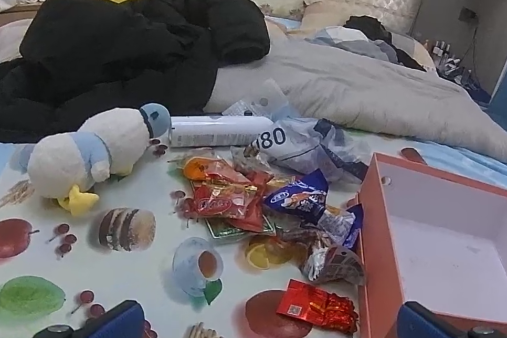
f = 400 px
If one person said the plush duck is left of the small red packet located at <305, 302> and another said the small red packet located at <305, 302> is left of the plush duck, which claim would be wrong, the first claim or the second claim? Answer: The second claim.
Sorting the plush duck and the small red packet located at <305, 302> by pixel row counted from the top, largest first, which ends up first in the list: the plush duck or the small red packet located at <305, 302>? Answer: The small red packet.
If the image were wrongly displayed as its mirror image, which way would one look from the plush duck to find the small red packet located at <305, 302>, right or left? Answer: Left.
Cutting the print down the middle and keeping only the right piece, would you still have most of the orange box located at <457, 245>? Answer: Yes.
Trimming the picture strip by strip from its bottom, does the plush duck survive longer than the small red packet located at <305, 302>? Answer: Yes.
